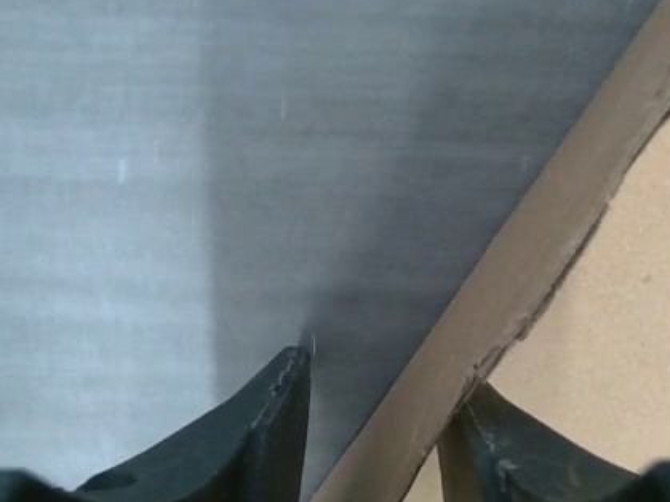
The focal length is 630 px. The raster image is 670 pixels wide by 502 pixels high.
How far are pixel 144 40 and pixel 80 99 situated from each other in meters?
0.019

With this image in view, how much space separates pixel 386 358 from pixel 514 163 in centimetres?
5.5

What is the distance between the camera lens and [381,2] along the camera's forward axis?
0.442 feet

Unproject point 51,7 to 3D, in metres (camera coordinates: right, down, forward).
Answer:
(-0.060, -0.051, 0.138)

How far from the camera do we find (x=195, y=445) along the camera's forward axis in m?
0.088

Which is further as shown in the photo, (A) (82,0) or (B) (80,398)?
(B) (80,398)

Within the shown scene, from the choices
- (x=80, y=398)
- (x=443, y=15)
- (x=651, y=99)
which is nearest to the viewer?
(x=651, y=99)

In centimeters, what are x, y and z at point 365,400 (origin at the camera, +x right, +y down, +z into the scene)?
(0.8, 3.7, 15.5)

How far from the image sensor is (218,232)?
0.148 metres

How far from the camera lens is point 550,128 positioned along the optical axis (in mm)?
138

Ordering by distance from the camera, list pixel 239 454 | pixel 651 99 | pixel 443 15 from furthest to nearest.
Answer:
1. pixel 443 15
2. pixel 651 99
3. pixel 239 454

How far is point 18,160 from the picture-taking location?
5.76 inches

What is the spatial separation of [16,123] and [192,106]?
0.130 ft

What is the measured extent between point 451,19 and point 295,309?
0.074m

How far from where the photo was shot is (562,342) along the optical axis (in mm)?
149

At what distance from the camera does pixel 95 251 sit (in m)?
0.150

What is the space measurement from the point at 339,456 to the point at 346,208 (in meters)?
0.064

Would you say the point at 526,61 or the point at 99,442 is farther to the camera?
the point at 99,442

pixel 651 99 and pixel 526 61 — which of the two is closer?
pixel 651 99

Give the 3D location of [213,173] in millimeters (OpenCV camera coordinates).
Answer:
(-27, -17, 144)

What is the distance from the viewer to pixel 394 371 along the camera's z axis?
0.153m

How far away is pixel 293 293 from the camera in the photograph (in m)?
0.150

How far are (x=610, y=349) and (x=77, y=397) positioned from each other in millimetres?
132
